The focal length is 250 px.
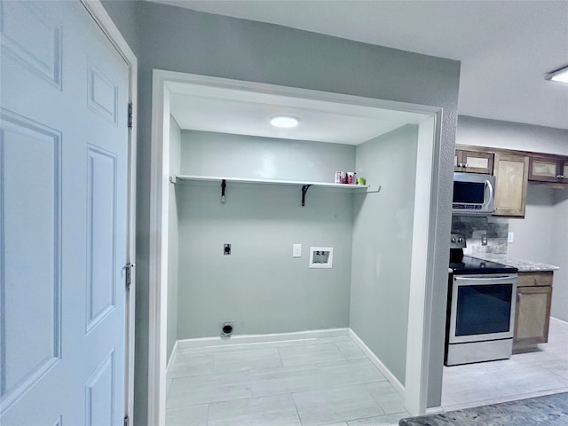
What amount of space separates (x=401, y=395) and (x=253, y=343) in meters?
1.49

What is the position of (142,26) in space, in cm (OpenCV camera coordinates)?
(-74, -97, 129)

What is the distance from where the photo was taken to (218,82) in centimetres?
137

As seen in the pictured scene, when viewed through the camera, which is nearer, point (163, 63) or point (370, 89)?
point (163, 63)

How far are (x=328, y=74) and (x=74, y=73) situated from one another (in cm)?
126

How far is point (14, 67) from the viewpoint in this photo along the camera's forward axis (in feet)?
1.89

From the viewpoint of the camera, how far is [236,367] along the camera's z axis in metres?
2.32

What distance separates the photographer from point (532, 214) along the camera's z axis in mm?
3400

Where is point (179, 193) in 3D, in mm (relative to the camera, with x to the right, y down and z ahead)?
(-1063, -204, 2516)

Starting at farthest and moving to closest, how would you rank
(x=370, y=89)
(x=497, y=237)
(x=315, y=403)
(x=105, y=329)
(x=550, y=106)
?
1. (x=497, y=237)
2. (x=550, y=106)
3. (x=315, y=403)
4. (x=370, y=89)
5. (x=105, y=329)

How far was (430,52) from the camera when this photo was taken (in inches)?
63.3

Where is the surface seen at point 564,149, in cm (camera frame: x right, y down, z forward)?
(357, -81, 314)

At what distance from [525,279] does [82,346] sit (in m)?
3.73

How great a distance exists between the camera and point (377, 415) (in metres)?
1.81

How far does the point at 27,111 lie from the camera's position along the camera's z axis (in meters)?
0.61

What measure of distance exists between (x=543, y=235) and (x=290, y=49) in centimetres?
429

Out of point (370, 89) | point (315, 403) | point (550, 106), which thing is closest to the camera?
point (370, 89)

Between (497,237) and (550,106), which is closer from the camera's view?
(550,106)

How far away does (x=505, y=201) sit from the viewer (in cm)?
279

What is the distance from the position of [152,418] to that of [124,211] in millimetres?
1158

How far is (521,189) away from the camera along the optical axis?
2.81 metres

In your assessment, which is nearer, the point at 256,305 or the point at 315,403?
the point at 315,403

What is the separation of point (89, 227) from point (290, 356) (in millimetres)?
2306
